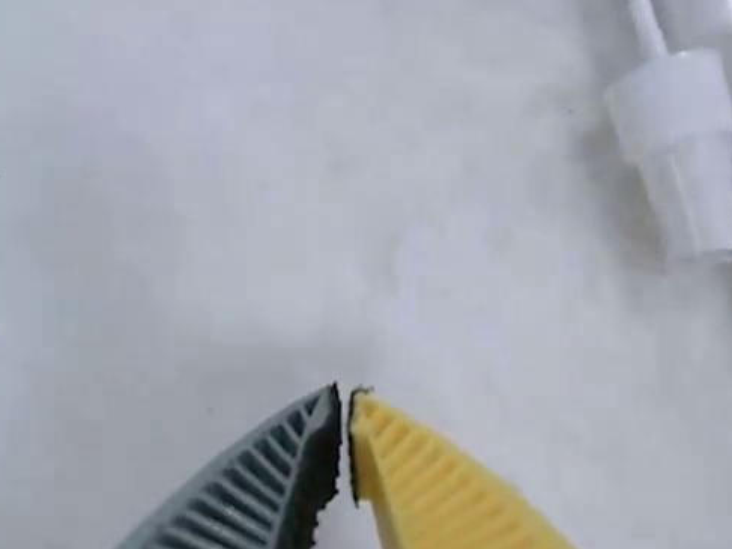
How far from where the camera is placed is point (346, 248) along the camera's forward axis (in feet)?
0.536

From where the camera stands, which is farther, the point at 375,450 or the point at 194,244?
the point at 194,244

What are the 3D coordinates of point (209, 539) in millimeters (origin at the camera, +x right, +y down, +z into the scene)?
(-21, 36, 91)

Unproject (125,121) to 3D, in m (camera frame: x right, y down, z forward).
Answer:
(-0.064, -0.040, 0.185)

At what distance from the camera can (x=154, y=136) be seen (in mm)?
182

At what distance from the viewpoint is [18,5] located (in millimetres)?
201

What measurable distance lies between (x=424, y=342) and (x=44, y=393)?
10.3 centimetres

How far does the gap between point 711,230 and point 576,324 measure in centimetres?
3.4

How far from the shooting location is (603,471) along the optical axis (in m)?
0.140

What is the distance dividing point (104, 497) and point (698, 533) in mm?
139

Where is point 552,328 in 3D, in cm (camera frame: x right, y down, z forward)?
(4.1, 1.2, 14.7)

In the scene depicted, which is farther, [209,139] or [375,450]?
[209,139]

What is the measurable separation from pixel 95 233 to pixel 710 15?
15.7cm

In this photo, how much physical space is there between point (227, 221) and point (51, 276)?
0.052 m

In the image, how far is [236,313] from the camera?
17.0 centimetres

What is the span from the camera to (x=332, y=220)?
16.5 cm

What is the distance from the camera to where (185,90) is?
0.181m

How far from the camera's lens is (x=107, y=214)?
18.3cm

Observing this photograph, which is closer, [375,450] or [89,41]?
[375,450]

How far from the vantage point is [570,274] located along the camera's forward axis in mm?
147

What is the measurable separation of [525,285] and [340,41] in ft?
0.250
